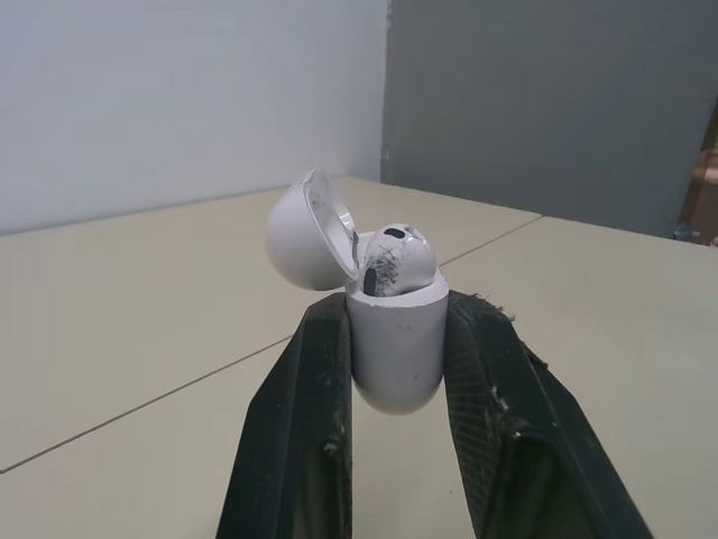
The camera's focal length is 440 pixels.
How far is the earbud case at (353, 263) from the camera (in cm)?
8.3
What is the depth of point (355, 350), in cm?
8.5
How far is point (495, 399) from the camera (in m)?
0.063
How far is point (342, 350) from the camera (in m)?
0.070
